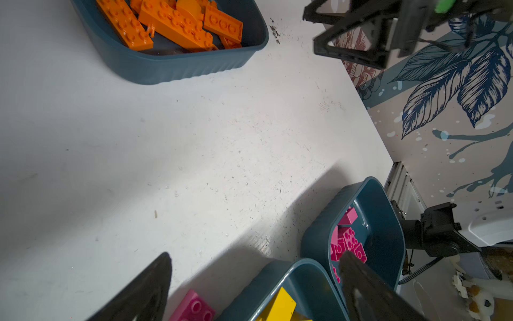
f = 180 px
Question: If the arm reached for the image centre instead of the orange brick at column 116, row 11, which way would it need to shift to reach the orange brick at column 116, row 11, right or left?
Answer: left

Question: Would turning the camera left swing it toward or away from the orange brick at column 116, row 11?
Answer: toward

Question: If rows were numbered upward starting from the bottom edge, which of the orange brick at column 116, row 11 or the pink lego at column 193, row 310 would be in a lower-numbered row?
Answer: the pink lego

